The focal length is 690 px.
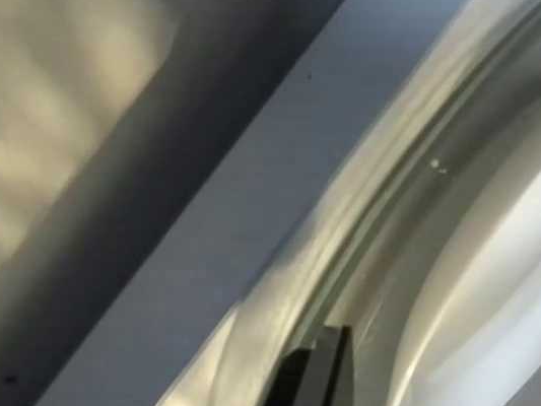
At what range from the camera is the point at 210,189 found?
6.59 inches

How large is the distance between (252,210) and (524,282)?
6.38 inches

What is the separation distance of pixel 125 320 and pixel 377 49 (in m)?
0.085

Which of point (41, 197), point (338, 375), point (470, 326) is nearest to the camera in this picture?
point (338, 375)

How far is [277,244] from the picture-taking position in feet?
0.511

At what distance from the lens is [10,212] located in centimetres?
15.8

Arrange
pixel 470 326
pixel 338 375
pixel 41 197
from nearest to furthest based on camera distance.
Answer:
1. pixel 338 375
2. pixel 41 197
3. pixel 470 326

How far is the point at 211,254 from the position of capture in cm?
16.2

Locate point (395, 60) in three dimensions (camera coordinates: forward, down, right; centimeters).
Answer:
(15.6, -3.2, 2.8)

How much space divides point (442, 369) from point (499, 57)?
13.2 cm

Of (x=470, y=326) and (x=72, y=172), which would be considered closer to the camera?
(x=72, y=172)

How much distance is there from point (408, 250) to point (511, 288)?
0.375 feet

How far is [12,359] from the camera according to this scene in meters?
0.181

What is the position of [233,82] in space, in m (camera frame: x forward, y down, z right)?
(0.179, -0.029, -0.008)

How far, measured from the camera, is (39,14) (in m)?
0.139

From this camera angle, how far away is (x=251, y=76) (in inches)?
7.15

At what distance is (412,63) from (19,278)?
0.101 meters

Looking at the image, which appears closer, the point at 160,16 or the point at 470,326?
the point at 160,16

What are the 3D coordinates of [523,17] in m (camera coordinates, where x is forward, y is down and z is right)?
(0.161, -0.044, 0.060)

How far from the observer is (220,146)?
0.188 metres

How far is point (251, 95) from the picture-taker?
0.185 m

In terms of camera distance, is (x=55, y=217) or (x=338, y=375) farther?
(x=55, y=217)

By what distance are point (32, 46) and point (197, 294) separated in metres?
0.059
